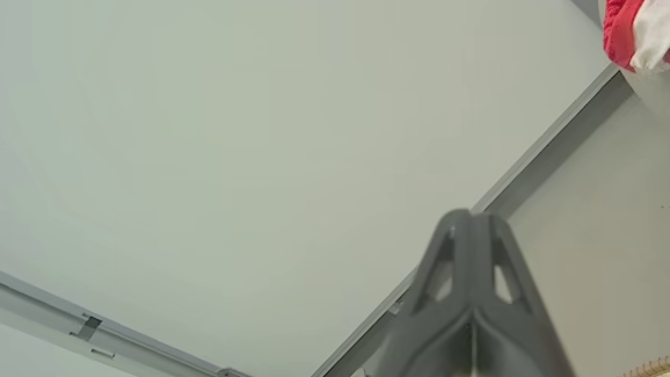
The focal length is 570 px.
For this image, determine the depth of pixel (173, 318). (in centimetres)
112
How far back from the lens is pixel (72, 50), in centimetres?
88
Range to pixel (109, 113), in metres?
0.93
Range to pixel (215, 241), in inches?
41
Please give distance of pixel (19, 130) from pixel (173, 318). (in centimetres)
41
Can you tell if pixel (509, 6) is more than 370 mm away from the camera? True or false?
True
